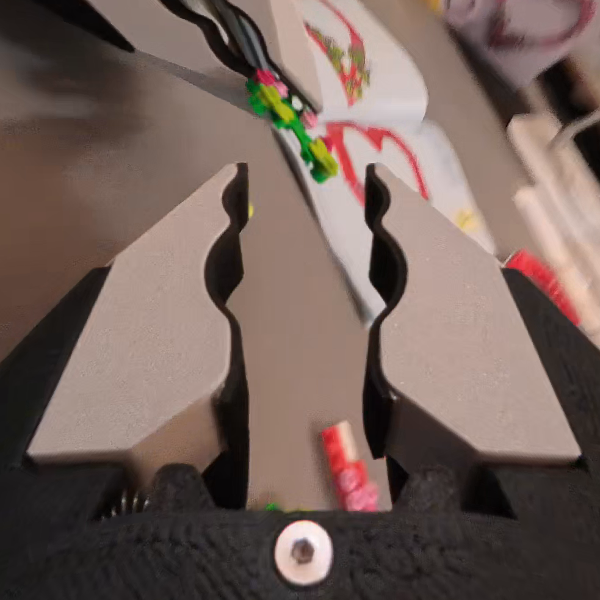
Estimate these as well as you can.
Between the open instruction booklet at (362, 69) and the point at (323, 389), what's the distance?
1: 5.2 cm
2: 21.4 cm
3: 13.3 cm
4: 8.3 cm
2
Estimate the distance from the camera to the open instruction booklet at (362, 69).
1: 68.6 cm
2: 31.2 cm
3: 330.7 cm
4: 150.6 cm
2
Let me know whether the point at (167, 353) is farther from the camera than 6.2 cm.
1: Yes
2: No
1
